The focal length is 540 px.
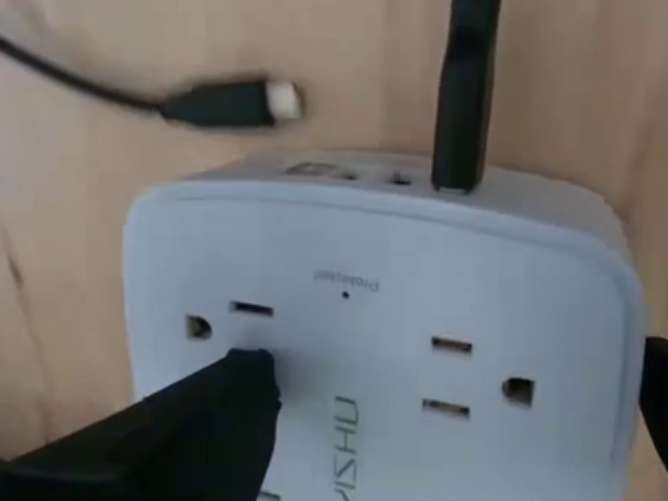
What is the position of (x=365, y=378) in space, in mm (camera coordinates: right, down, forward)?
(6, 23, 96)

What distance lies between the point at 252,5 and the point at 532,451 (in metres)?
0.12

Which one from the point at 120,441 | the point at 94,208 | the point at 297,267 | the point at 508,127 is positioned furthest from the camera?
the point at 94,208

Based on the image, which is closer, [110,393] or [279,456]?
[279,456]

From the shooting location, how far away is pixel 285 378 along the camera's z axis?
10.2 cm

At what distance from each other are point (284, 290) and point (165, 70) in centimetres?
8.2

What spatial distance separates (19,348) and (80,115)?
0.282ft

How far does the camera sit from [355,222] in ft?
0.29

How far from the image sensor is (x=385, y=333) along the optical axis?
92 millimetres

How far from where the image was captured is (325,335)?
9.6 centimetres

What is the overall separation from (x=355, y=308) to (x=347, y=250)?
0.41 inches

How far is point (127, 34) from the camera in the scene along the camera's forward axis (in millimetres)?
148

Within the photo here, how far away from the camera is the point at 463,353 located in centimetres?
8.9

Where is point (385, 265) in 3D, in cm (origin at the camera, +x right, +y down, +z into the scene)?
(0.9, 0.3, 8.9)

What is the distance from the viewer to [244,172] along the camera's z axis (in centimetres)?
10.6

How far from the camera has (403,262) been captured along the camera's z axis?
0.289ft

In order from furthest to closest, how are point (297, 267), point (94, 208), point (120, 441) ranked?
point (94, 208), point (297, 267), point (120, 441)

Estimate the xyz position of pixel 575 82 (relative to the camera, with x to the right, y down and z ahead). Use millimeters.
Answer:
(54, -38, 116)

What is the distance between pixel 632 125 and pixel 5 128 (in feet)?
0.56

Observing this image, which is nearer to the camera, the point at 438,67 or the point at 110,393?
the point at 438,67

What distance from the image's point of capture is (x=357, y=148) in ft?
0.45

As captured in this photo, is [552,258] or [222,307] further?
[222,307]
